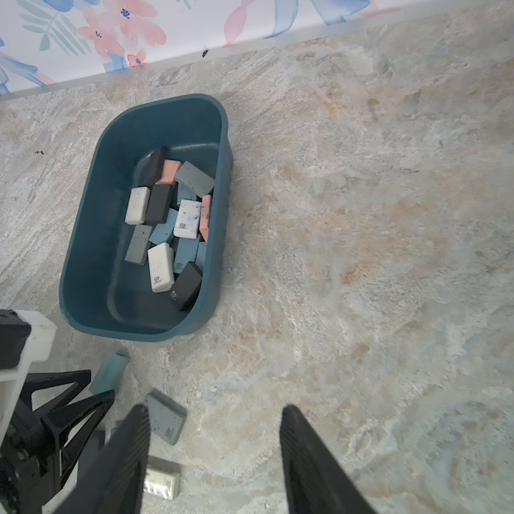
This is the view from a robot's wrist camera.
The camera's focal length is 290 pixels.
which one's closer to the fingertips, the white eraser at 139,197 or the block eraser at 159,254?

block eraser

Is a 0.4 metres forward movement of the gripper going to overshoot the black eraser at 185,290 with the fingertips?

yep

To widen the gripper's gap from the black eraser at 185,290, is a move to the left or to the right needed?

right

